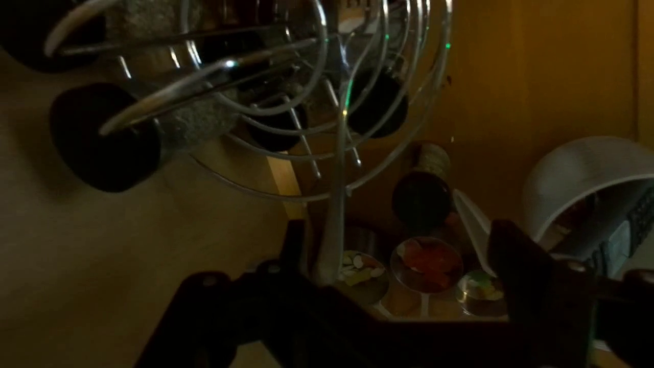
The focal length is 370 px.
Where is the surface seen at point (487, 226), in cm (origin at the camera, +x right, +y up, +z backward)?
(11.1, -2.8, -26.5)

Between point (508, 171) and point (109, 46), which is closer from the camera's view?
point (109, 46)

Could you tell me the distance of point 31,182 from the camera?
0.177 m

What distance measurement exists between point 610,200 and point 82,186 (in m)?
0.339

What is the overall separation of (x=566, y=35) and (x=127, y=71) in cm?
31.1

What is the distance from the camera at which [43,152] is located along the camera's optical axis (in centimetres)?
18.3

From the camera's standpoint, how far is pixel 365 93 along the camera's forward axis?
0.674 ft

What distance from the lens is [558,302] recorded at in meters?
0.093

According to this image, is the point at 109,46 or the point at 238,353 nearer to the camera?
the point at 109,46

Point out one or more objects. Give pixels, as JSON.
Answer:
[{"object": "tiered chrome-wire rack", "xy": [230, 63]}, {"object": "black-lidded glass spice bottle", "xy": [105, 137]}]

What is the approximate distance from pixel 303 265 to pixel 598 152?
260 mm

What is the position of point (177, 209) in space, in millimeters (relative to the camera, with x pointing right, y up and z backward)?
(-102, -16, -252)

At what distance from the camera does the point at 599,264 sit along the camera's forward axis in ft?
0.769

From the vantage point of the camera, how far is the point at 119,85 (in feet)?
0.529

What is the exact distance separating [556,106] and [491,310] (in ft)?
0.703

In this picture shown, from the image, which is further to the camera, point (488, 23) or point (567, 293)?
point (488, 23)

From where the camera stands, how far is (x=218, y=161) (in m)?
0.294

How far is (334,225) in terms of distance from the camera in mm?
204
